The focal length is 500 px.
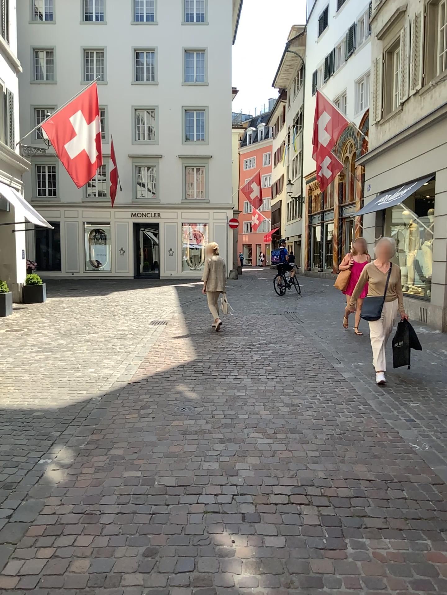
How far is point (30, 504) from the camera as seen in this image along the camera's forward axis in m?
2.98

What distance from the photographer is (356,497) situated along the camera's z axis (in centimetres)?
305

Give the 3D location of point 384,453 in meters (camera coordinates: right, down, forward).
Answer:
(1.20, 1.19, 3.73)

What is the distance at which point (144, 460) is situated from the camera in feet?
11.6

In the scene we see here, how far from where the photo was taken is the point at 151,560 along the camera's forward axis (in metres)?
2.43

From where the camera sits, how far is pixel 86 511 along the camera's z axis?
9.46ft

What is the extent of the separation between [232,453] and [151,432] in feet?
2.56

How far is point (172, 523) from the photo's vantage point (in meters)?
2.74

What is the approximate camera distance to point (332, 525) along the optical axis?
273 centimetres

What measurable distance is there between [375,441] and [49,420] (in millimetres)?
2772

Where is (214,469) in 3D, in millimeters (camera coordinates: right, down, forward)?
(-70, 1185, 3377)

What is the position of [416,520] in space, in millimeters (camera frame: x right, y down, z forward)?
(1091, 1278, 2814)

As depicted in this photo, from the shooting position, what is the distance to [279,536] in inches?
103

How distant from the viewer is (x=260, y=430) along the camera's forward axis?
4.09 metres
